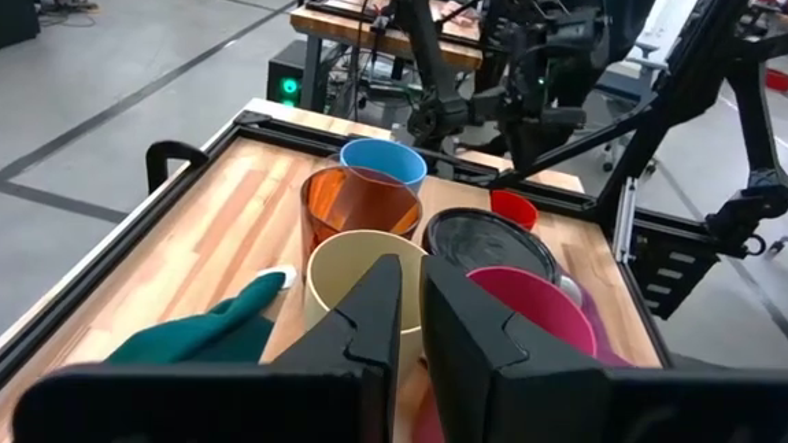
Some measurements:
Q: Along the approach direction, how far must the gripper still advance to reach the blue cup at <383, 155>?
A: 31.0 centimeters
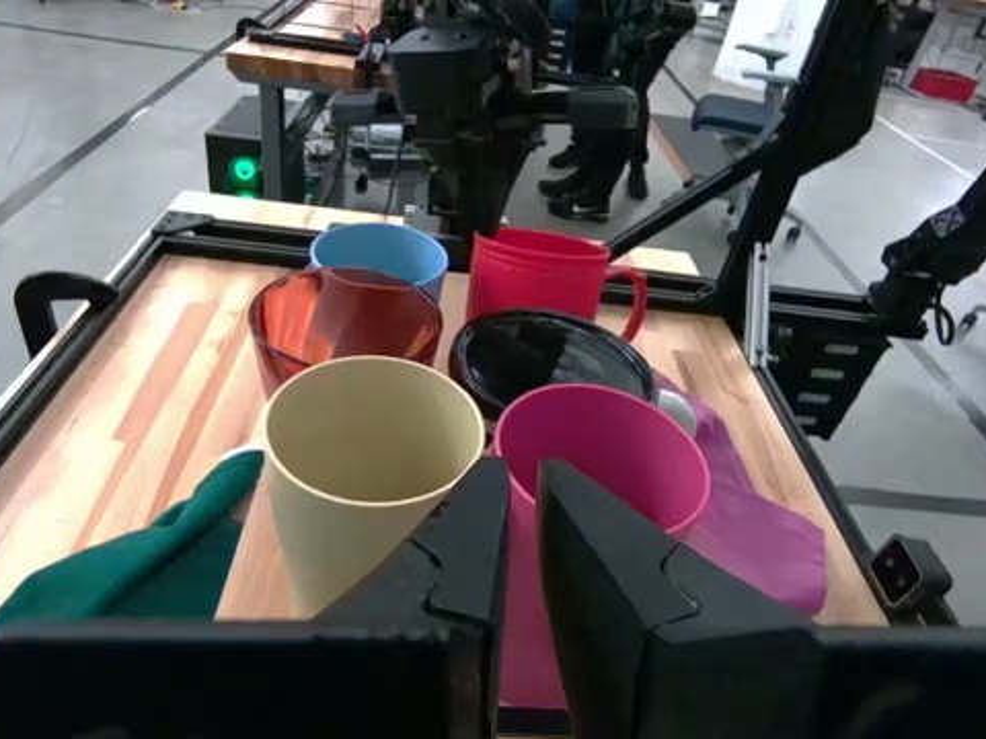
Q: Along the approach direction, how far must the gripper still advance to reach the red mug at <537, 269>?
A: 30.3 centimeters
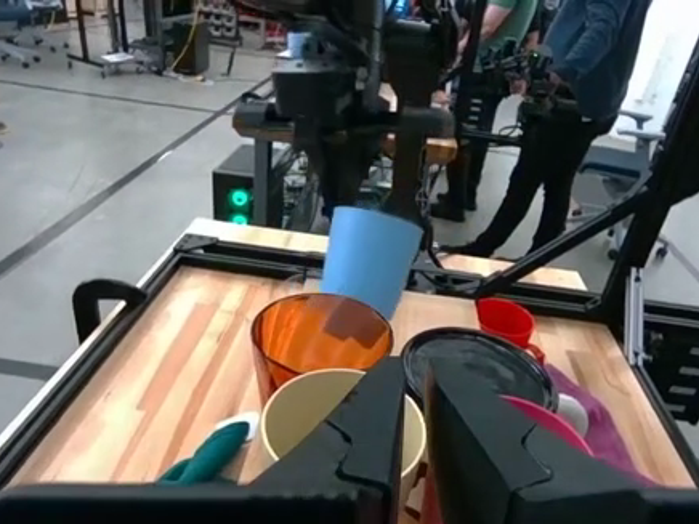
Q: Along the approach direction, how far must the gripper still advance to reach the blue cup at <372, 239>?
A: 29.8 centimeters
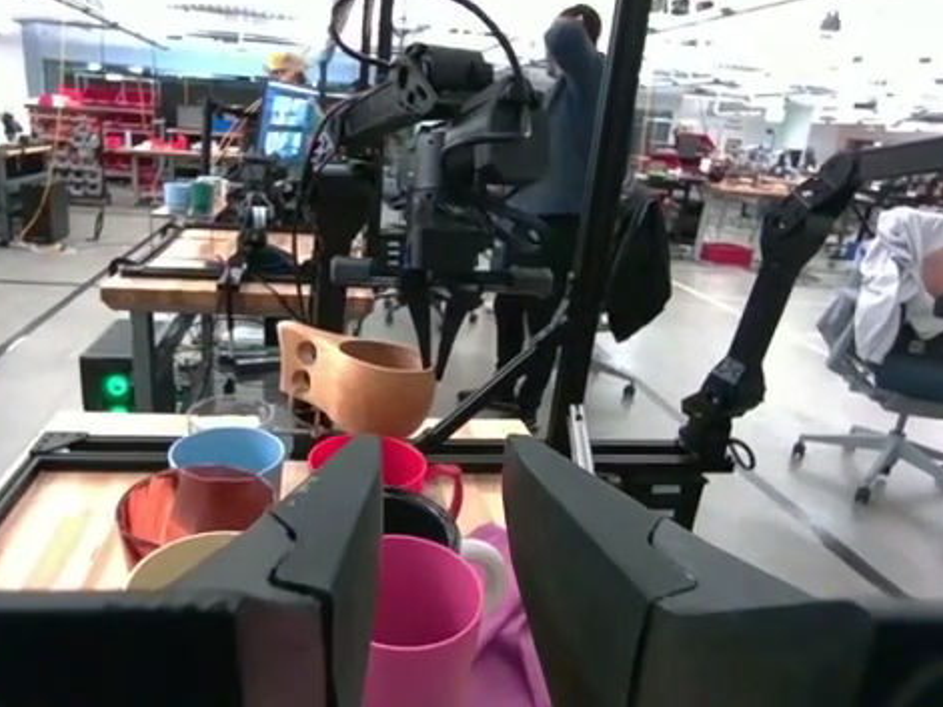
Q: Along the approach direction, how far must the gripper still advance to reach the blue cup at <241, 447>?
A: 32.0 centimeters
